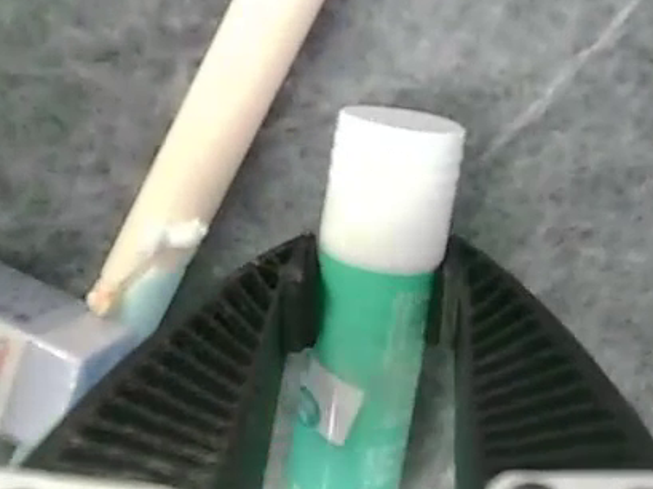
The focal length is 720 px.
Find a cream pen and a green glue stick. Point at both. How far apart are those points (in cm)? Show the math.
Cream pen: at (251, 66), depth ≈ 11.2 cm
Green glue stick: at (368, 344), depth ≈ 11.0 cm
Difference across the image ≈ 4.6 cm
Depth difference = 11.2 - 11.0 = 0.2 cm
Distance = sqrt(difference across the image^2 + depth difference^2) = sqrt(4.6^2 + 0.2^2) = 4.6 cm
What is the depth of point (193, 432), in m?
0.086
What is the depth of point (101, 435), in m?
0.084
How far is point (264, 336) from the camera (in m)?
0.100
